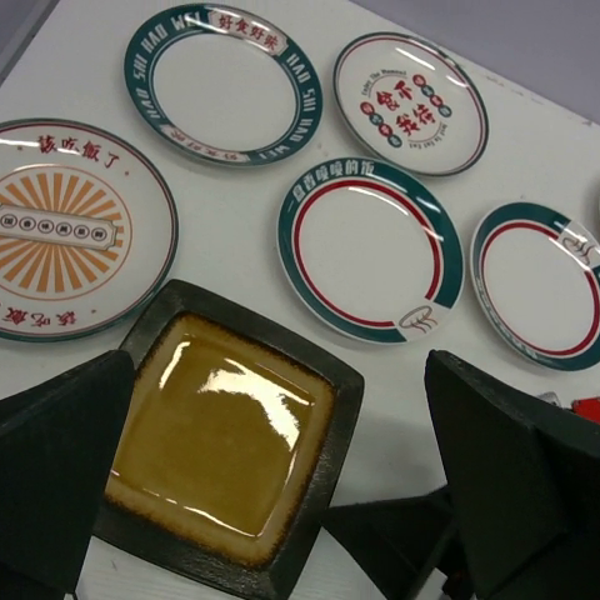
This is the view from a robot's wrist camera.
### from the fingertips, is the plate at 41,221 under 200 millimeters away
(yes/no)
no

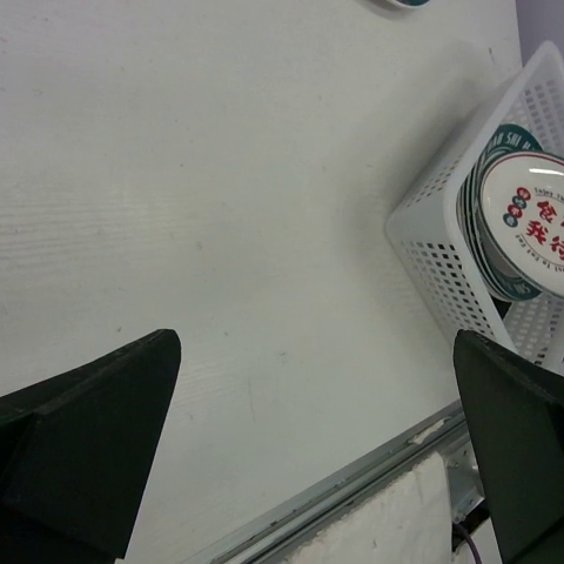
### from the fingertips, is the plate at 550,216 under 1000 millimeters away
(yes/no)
yes

